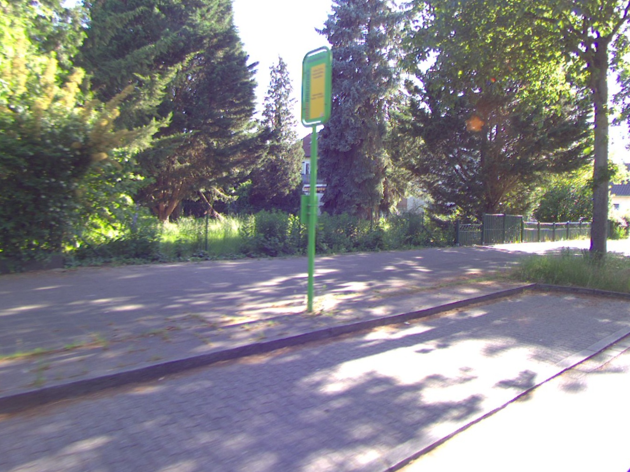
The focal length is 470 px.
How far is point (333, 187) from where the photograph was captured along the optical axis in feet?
81.5

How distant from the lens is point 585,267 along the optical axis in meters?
9.82

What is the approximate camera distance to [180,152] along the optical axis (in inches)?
913

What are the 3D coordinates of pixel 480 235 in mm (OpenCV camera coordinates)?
(6305, -34, 18345)

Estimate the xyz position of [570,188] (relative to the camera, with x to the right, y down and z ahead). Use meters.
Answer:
(18.79, -3.39, 35.57)

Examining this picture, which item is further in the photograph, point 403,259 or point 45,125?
point 403,259

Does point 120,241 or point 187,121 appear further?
point 187,121

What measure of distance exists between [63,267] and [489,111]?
15355mm

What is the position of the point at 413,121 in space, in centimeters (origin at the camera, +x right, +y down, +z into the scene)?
(395, -446, 1891)

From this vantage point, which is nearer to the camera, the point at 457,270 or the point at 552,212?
the point at 457,270

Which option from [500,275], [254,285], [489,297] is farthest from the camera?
[500,275]

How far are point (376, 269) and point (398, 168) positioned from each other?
534 inches

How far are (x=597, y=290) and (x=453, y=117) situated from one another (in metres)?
9.80

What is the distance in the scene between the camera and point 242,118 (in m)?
24.2

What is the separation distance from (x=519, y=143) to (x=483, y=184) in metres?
2.00

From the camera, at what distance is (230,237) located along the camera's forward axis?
45.9 ft

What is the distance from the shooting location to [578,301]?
846 cm

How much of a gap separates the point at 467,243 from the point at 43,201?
46.6 ft

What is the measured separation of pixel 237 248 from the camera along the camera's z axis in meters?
11.7

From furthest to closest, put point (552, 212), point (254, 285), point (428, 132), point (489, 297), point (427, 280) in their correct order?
1. point (552, 212)
2. point (428, 132)
3. point (427, 280)
4. point (489, 297)
5. point (254, 285)

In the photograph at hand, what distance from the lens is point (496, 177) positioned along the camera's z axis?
18.8m

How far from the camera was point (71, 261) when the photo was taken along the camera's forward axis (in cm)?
809

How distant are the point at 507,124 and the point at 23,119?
16.0m
